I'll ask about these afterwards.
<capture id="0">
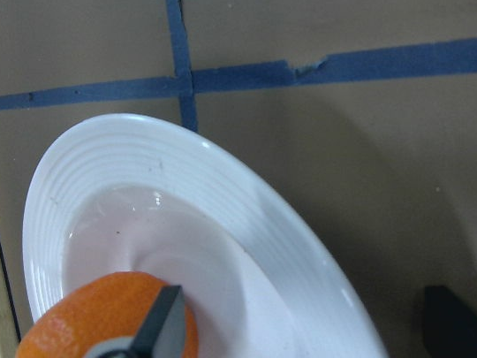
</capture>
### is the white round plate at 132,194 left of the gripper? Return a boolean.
True

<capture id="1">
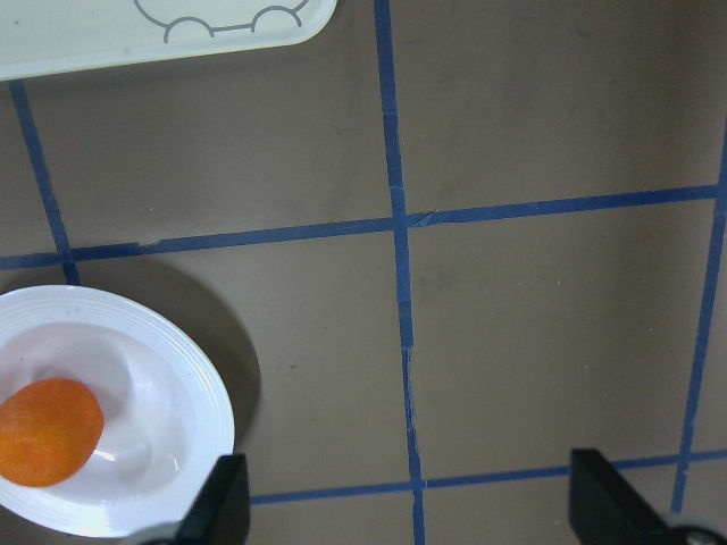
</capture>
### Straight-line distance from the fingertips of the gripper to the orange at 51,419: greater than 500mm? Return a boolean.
False

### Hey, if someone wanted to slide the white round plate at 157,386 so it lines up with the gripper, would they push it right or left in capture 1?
right

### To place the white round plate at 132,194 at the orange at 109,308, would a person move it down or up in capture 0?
down

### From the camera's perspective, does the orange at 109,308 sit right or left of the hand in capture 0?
left

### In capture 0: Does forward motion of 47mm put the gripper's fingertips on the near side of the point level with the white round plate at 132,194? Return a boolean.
False

